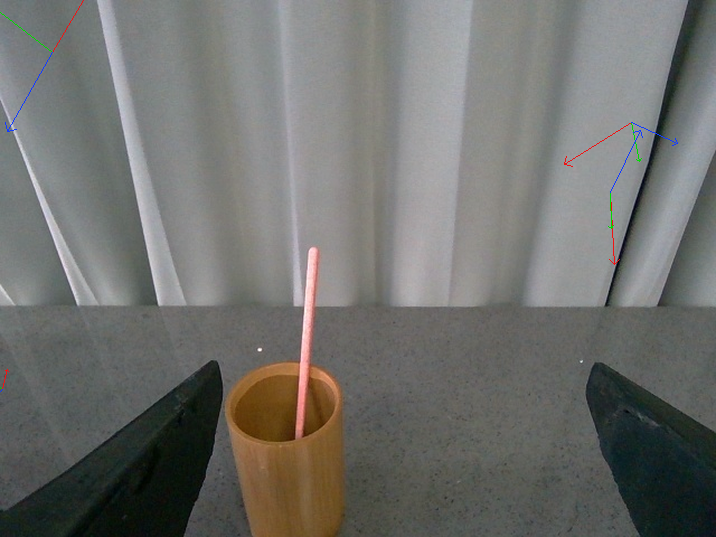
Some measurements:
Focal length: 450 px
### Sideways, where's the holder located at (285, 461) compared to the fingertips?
Left: 54 millimeters

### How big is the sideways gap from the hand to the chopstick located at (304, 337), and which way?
Left: 47 millimeters

